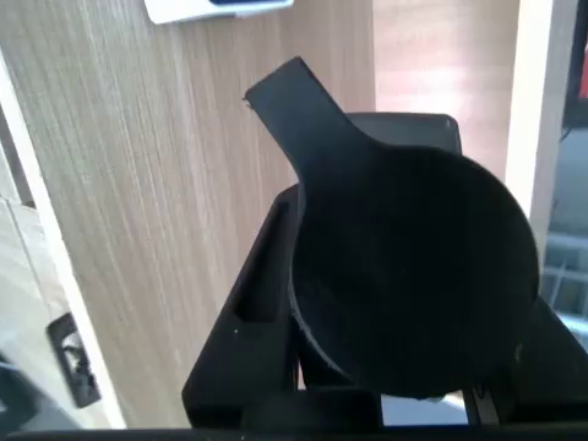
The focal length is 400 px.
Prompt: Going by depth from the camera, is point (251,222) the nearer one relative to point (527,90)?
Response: no

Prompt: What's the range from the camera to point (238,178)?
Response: 44 centimetres

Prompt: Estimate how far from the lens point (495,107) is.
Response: 52 centimetres

